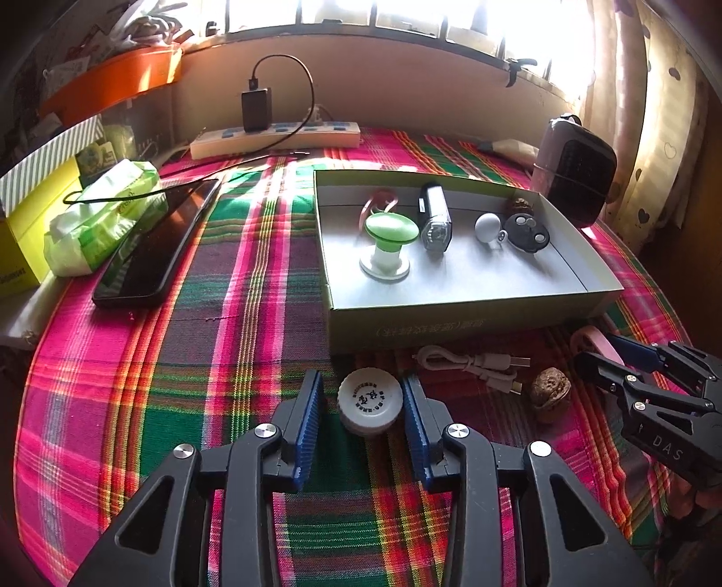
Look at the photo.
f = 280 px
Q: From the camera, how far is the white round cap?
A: The white round cap sits about 10.8 cm away.
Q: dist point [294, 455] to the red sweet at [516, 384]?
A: I can't find the red sweet in this picture.
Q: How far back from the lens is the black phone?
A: The black phone sits about 17.0 cm away.
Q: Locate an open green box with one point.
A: [451, 328]
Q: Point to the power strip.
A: [273, 135]
